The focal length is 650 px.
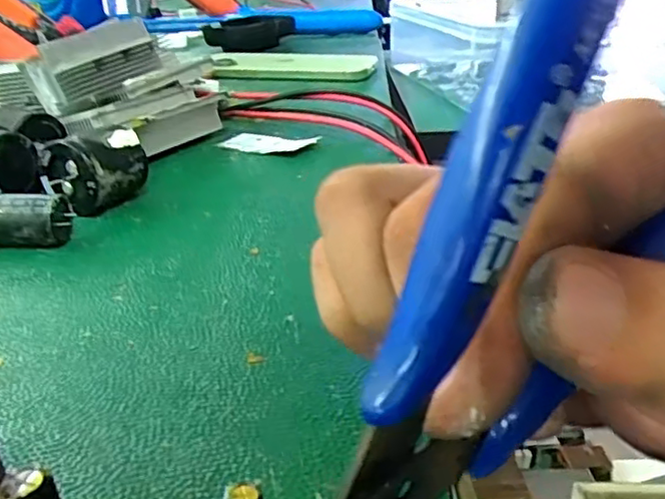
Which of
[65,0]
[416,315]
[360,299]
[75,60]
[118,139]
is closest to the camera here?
[416,315]

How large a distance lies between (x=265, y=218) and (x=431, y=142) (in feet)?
0.608

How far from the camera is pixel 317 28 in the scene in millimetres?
731

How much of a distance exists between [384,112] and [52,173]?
7.83 inches

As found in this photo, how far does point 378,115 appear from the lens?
1.266 ft

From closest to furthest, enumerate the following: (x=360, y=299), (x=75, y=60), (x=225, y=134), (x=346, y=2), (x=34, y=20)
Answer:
(x=360, y=299) → (x=75, y=60) → (x=225, y=134) → (x=34, y=20) → (x=346, y=2)

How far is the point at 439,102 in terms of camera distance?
48.2 centimetres

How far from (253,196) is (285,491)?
0.163m

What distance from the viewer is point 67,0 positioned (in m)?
0.477

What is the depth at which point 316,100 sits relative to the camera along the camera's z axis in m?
0.384

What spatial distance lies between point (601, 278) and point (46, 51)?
0.945 ft

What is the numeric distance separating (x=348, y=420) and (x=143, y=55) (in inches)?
9.91

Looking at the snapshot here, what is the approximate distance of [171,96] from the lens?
34.6 cm

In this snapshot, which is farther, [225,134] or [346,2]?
[346,2]

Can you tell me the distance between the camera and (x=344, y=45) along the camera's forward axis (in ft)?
2.296

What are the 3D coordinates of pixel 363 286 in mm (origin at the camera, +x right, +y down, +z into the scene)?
(6, 7, 127)

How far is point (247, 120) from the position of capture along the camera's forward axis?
1.267ft

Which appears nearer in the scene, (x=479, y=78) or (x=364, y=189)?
(x=364, y=189)

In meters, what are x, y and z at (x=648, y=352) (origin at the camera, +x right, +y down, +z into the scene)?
(0.047, 0.015, 0.097)

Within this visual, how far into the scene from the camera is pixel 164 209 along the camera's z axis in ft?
0.878

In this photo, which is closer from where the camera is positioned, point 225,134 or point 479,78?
point 225,134

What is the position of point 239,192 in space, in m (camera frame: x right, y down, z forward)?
(-0.040, -0.024, 0.282)
